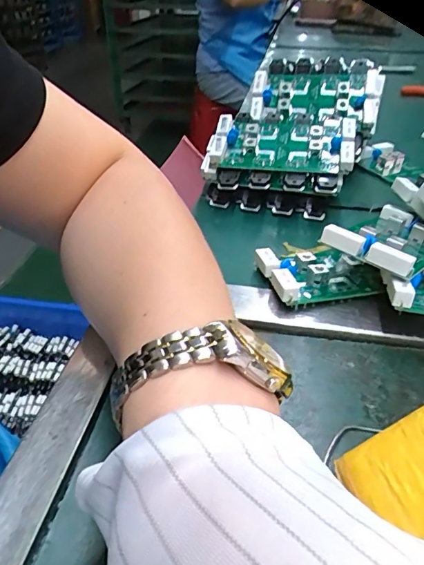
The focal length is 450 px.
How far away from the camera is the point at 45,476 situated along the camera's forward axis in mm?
179

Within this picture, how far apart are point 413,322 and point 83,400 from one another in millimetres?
172

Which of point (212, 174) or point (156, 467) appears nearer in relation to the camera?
point (156, 467)

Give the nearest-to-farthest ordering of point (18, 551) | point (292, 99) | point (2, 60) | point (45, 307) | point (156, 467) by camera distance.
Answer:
point (156, 467) → point (18, 551) → point (2, 60) → point (292, 99) → point (45, 307)

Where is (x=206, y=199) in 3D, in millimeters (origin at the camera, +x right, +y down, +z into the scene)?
(-4, -68, 370)

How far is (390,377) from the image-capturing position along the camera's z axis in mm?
229

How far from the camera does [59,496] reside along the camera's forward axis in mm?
179

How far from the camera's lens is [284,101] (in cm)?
40.2

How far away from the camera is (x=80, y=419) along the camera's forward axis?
201 millimetres

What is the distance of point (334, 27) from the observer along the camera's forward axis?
3.853 ft

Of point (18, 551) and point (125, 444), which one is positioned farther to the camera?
point (18, 551)

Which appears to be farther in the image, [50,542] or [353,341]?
[353,341]

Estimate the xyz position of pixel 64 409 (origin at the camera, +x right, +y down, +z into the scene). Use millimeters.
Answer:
(-67, 58, 205)

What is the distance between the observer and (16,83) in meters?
0.230

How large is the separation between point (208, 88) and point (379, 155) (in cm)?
150.0

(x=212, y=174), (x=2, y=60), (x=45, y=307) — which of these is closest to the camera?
(x=2, y=60)

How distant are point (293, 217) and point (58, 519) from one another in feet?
0.888

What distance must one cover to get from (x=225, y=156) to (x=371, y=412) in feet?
0.767

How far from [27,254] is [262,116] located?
1442 mm

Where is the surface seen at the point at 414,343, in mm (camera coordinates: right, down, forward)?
(110, 33, 245)

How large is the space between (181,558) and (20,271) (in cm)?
173.4

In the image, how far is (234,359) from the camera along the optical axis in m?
0.152

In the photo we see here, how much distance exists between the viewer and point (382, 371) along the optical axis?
0.232 m
